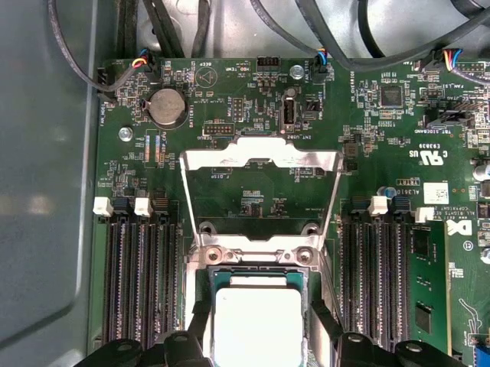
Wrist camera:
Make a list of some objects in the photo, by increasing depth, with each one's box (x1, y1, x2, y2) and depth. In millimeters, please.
1. metal screw: [406, 343, 423, 352], 97 mm
2. metal screw: [348, 334, 363, 343], 103 mm
3. black cable: [250, 0, 318, 57], 119 mm
4. black cable: [296, 0, 490, 72], 120 mm
5. green motherboard: [88, 58, 490, 365], 153 mm
6. metal screw: [296, 248, 312, 265], 154 mm
7. metal screw: [481, 248, 490, 265], 157 mm
8. black memory slot: [102, 223, 119, 345], 158 mm
9. black memory slot: [138, 223, 150, 348], 160 mm
10. black memory slot: [127, 222, 139, 339], 160 mm
11. black memory slot: [143, 224, 158, 349], 160 mm
12. metal screw: [289, 65, 305, 80], 166 mm
13. metal screw: [118, 127, 133, 142], 167 mm
14. black cable: [358, 0, 385, 58], 171 mm
15. black cable: [142, 0, 176, 58], 182 mm
16. black cable: [153, 0, 185, 58], 184 mm
17. black cable: [191, 0, 211, 58], 184 mm

